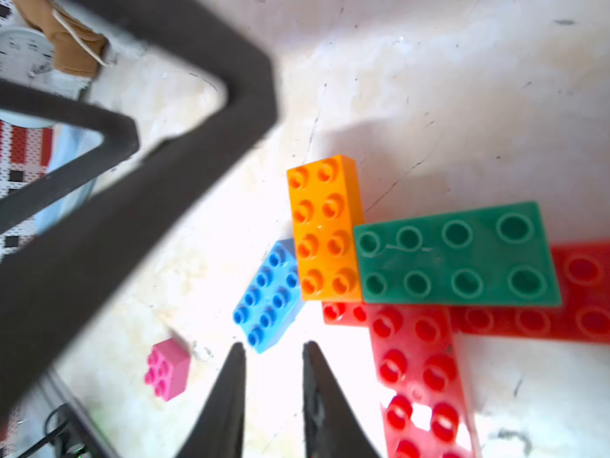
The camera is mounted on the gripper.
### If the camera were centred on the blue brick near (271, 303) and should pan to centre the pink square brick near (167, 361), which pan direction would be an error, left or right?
right

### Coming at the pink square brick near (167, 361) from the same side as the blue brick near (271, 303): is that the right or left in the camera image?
right

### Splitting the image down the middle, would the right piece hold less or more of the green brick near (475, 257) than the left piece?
more

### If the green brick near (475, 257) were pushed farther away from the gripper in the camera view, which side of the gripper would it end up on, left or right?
right

